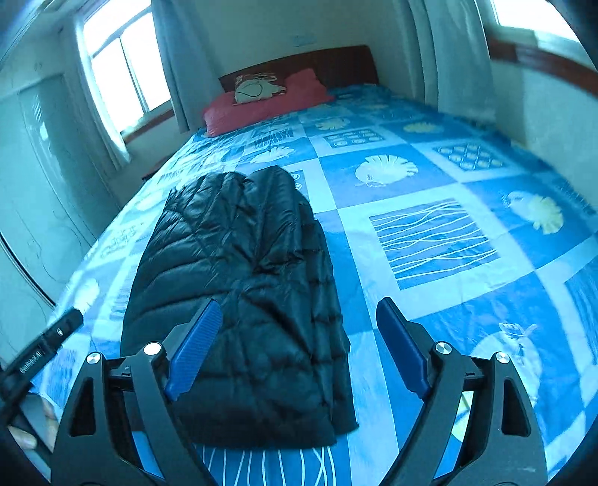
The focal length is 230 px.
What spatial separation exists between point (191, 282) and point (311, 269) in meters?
0.111

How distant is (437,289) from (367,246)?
11.5 cm

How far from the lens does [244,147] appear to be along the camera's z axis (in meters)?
0.839

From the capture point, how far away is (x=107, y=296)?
1.203 feet

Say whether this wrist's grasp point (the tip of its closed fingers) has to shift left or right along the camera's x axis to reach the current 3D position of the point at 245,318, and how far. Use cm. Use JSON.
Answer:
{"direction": "left", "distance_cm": 3.9}

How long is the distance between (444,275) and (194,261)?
28.2 cm

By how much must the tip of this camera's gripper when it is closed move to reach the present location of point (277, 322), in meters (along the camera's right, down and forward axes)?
(-0.016, 0.020, 0.026)

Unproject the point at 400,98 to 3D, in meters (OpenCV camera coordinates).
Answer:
(0.565, -0.803, 1.013)

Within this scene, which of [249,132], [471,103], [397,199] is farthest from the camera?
[249,132]

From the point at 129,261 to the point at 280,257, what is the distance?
45.4cm

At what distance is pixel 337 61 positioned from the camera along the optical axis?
131.4 centimetres

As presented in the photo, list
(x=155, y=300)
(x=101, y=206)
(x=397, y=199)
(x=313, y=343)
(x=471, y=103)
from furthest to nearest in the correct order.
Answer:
1. (x=101, y=206)
2. (x=471, y=103)
3. (x=397, y=199)
4. (x=155, y=300)
5. (x=313, y=343)

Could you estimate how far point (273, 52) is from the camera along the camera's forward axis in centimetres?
130.7

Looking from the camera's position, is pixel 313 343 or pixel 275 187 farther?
pixel 275 187

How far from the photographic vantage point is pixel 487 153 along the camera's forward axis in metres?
0.415

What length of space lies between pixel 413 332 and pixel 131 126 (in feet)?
8.504

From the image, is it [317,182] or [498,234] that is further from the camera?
[317,182]

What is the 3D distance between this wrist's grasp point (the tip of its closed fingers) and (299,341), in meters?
0.036

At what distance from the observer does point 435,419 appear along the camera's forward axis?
42 mm

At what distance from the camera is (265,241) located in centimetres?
22.1

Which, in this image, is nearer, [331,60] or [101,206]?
[331,60]

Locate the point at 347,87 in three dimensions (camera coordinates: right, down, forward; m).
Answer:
(0.346, -1.110, 1.366)

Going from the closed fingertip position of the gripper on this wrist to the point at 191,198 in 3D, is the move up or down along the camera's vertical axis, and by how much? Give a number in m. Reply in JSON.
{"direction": "up", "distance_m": 0.097}

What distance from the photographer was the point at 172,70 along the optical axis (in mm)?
1197

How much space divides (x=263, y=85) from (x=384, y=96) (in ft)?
2.460

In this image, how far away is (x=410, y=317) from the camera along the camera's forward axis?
8.55 inches

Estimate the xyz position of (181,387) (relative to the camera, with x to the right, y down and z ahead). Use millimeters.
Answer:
(-44, 55, 66)
